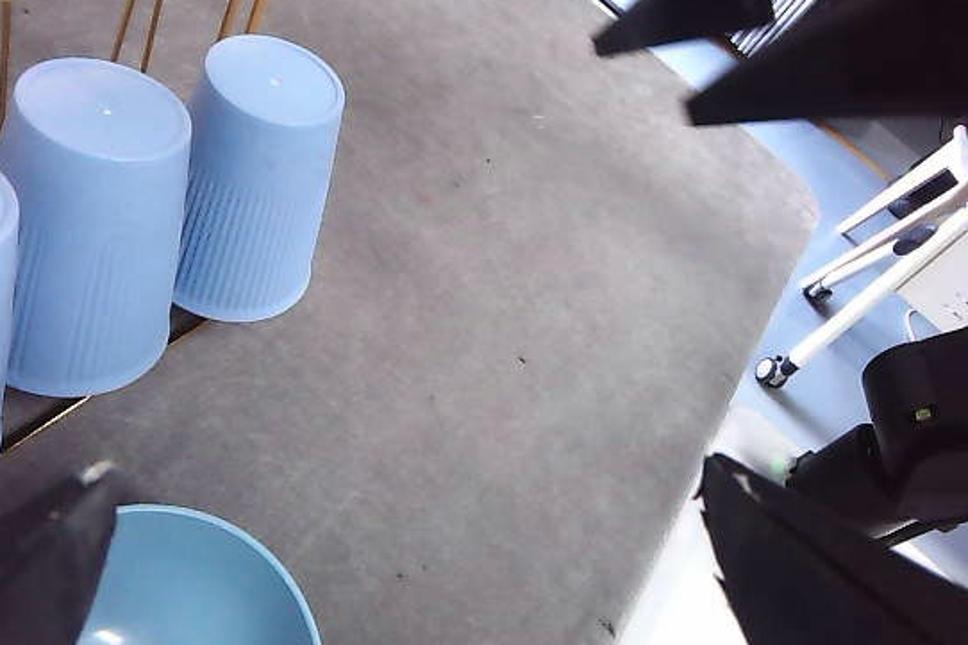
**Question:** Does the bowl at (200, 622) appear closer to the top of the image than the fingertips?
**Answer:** no

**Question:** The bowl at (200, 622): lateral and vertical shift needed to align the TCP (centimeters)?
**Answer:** 7.9 left / 15.3 down

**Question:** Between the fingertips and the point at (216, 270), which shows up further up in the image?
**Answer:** the point at (216, 270)

